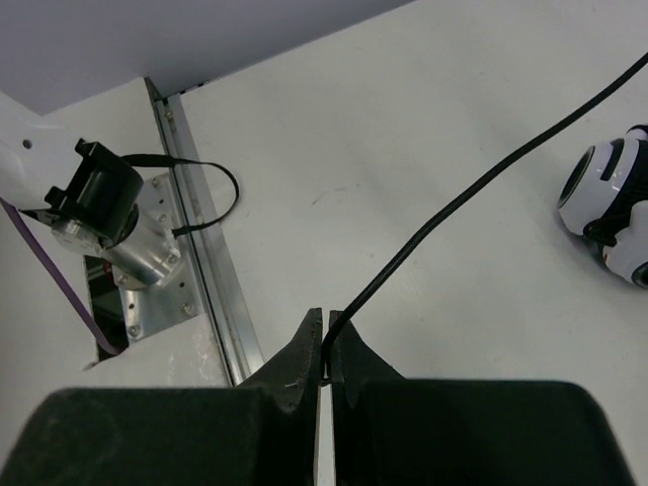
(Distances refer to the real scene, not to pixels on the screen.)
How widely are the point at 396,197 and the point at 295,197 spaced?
0.120 m

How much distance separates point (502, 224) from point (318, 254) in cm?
20.2

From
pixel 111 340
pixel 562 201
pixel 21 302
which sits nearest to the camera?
pixel 562 201

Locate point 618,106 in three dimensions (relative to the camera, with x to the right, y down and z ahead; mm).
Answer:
(343, -165, 467)

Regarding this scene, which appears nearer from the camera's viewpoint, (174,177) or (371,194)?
(371,194)

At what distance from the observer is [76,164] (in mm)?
315

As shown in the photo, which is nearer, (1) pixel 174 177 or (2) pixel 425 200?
(2) pixel 425 200

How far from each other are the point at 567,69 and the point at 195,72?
20.50 inches

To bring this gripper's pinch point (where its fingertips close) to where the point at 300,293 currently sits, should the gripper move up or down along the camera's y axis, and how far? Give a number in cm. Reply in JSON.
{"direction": "down", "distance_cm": 2.7}

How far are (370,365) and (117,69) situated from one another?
0.632 m

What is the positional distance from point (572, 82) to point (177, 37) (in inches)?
20.80

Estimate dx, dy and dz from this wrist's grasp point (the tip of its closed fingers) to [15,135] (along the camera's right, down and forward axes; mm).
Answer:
(-216, -100, 126)

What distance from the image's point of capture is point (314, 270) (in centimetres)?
43.6

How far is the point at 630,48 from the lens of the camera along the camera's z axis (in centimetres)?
50.1

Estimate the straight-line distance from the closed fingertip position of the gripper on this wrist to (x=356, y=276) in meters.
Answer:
0.279

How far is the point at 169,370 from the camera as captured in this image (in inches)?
16.01

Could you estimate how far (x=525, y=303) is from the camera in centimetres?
39.0

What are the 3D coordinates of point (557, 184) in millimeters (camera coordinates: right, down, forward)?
(253, -68, 437)

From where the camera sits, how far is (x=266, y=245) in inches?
17.99

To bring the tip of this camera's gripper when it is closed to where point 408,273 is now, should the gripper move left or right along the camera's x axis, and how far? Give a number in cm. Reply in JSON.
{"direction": "right", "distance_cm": 8.6}

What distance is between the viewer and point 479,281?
0.405 metres

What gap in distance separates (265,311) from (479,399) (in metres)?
0.403

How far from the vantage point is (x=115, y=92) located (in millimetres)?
582

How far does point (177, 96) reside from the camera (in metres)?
0.581

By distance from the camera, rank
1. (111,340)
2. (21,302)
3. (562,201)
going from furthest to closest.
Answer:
(21,302) → (111,340) → (562,201)

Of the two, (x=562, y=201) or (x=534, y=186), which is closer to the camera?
(x=562, y=201)

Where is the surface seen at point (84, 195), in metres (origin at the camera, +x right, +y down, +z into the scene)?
(-0.198, -0.040, 0.319)
